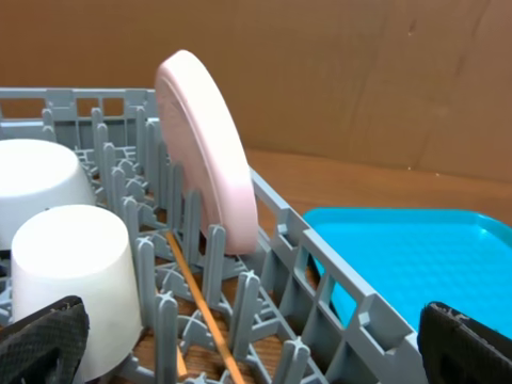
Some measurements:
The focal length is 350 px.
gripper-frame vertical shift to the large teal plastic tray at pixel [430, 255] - down by 172 mm
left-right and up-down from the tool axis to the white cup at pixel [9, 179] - left by 180 mm and down by 30 mm
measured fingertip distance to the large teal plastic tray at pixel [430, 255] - 375 mm
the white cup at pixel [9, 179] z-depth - 251 mm
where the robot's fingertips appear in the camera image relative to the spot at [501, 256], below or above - below
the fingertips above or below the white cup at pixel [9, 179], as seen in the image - below
